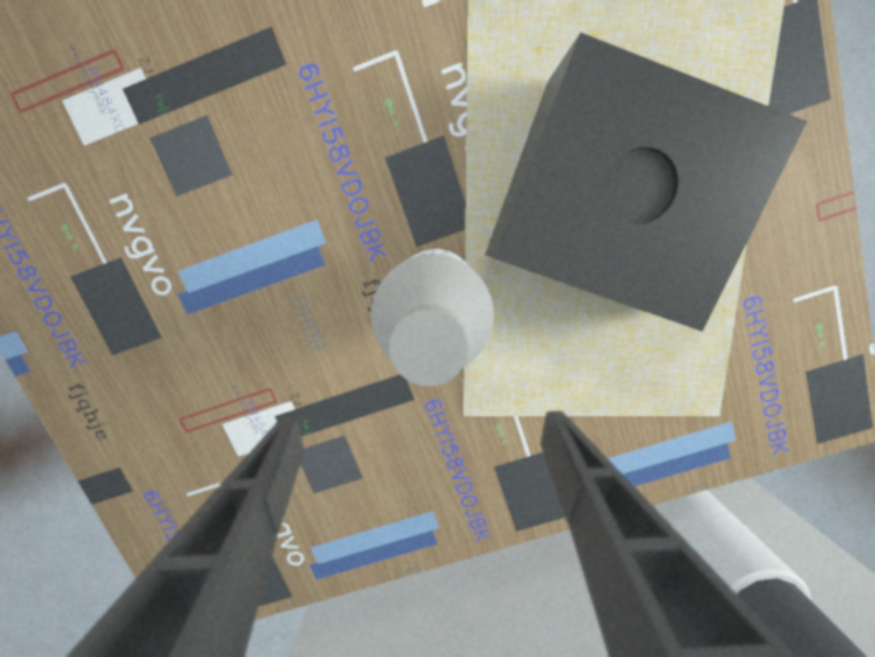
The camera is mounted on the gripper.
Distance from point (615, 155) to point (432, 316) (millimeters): 192
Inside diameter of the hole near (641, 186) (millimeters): 48
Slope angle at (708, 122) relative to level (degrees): 0
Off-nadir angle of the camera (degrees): 12
